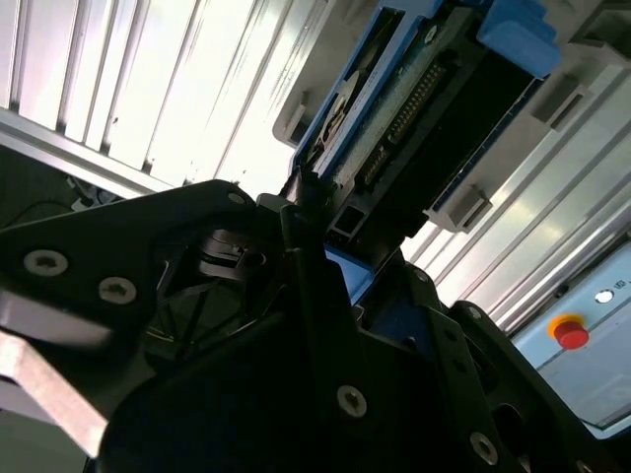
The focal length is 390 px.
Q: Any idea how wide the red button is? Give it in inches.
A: 1.1
